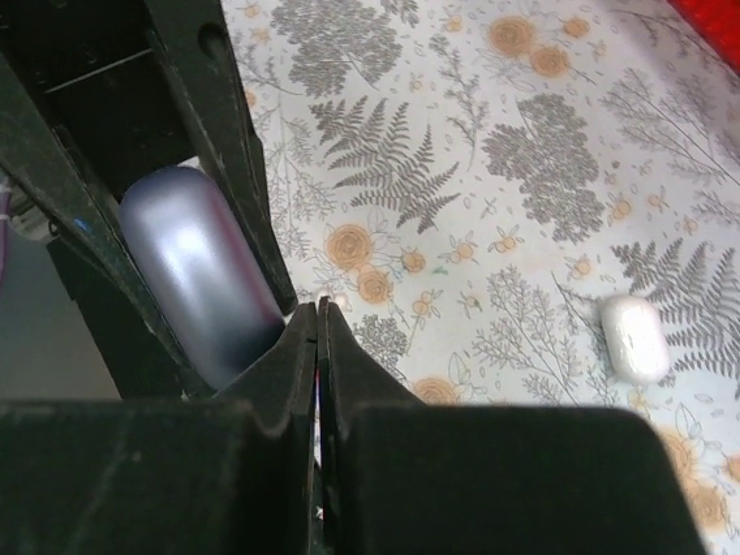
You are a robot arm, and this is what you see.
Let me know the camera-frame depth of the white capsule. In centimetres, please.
37.8
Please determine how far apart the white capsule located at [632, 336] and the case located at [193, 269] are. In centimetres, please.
37.2
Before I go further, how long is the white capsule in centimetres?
6.5
